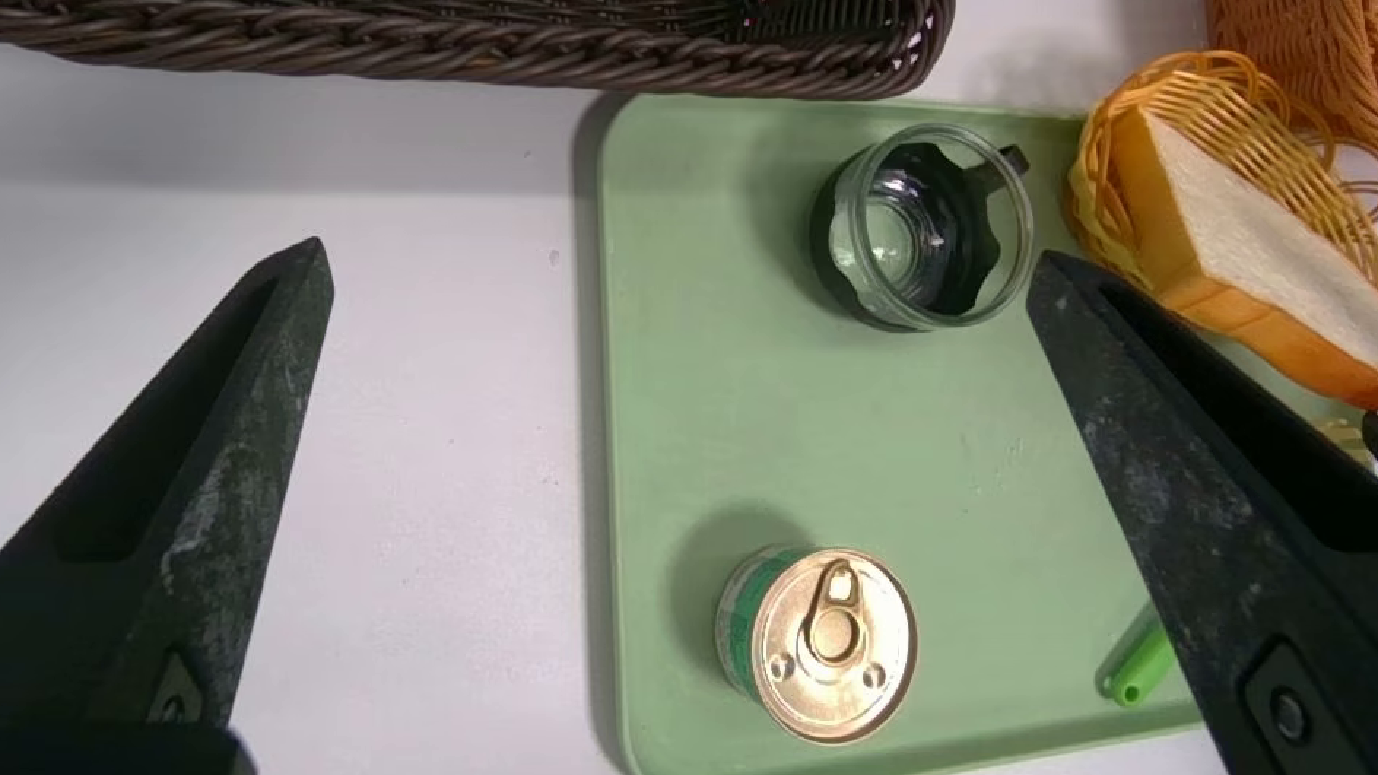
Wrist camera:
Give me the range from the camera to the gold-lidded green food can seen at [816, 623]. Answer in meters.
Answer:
0.326
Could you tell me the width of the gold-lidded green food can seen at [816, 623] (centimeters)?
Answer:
7.1
